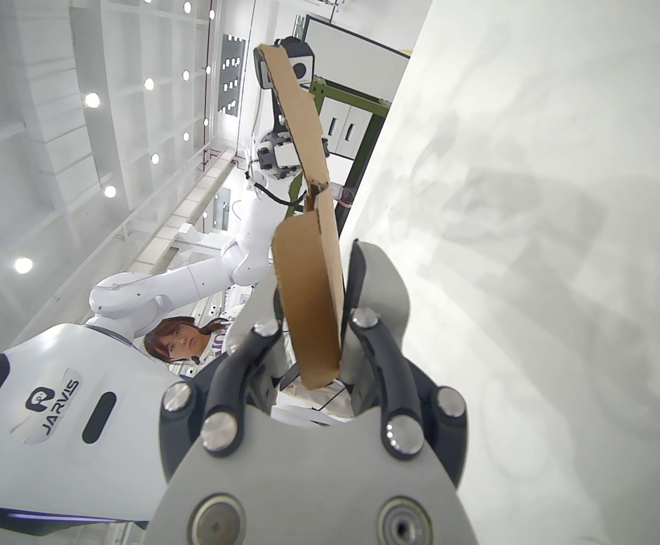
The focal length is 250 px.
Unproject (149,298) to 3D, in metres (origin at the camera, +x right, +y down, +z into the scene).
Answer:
(-0.363, 0.083, 0.499)

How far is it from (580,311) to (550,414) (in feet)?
0.23

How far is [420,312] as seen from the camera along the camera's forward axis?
0.31m

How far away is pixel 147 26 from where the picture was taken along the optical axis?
3819 millimetres

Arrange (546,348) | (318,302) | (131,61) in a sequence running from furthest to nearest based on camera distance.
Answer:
(131,61)
(546,348)
(318,302)

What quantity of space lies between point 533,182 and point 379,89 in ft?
4.80

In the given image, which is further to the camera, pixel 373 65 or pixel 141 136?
pixel 141 136

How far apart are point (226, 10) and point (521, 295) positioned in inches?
289.34

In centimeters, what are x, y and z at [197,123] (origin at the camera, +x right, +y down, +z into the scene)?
(-315.2, -335.3, 597.4)

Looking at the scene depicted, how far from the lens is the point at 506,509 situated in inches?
6.08

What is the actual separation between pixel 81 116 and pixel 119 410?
207.22 inches

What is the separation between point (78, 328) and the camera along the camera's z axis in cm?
39.4

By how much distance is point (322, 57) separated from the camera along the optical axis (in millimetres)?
1258

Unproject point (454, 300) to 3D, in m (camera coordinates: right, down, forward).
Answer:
(0.137, 0.044, 0.254)

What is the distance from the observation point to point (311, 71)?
28.3 centimetres

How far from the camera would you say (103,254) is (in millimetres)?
4184

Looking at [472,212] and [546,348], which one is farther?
[472,212]

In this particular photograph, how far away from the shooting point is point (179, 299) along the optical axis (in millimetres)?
542

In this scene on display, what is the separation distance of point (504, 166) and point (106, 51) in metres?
5.57

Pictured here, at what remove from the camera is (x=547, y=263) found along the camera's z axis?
0.551ft

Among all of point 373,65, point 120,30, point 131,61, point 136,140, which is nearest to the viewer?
point 373,65

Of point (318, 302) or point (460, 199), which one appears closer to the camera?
point (318, 302)

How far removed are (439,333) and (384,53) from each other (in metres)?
1.56
